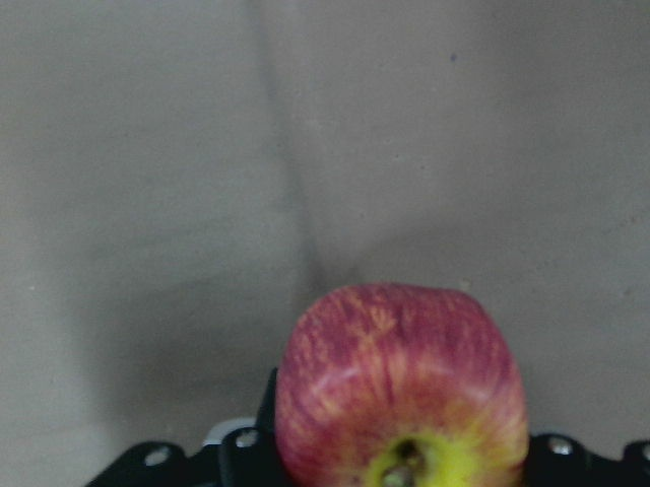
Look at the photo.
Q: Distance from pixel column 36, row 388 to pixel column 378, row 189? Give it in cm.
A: Somewhere around 14.6 cm.
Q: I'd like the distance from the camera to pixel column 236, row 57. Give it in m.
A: Maybe 0.153 m.
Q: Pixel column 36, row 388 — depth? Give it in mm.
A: It's about 176 mm away.
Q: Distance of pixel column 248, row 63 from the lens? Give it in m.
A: Close to 0.153 m.
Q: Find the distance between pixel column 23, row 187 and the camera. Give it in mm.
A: Maybe 162 mm.
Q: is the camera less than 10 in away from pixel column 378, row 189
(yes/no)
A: yes
